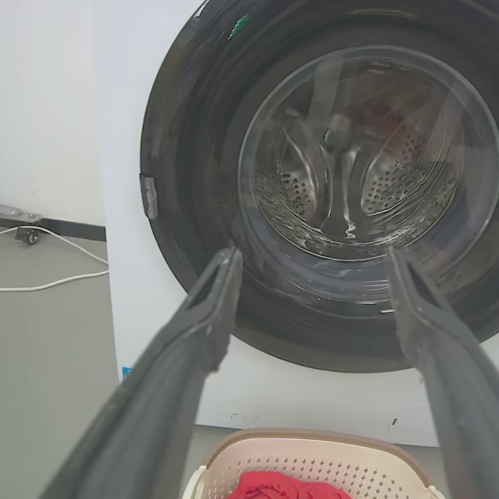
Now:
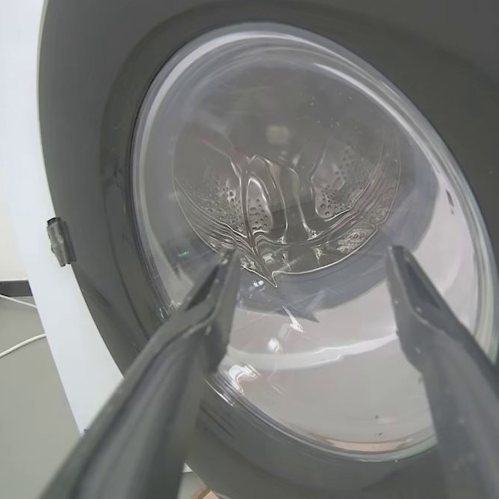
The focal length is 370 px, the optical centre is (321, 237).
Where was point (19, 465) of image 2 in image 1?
[52, 390]
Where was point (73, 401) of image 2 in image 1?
[120, 345]
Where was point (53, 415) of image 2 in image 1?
[87, 350]
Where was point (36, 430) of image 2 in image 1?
[70, 362]
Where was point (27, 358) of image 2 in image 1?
[69, 294]
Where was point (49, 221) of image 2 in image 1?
[142, 175]
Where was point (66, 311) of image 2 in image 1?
[133, 258]
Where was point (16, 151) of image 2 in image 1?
[122, 106]
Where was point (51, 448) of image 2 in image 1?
[82, 380]
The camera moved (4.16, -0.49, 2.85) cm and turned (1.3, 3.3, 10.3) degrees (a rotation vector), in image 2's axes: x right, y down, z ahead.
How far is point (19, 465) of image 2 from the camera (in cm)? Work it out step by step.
Same point in image 1: (52, 390)
Lens distortion: too large to triangulate
Depth by eye ~ 60.3 cm
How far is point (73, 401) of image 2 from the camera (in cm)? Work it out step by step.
Same point in image 1: (120, 345)
Lens distortion: too large to triangulate
Depth by eye ~ 48.5 cm
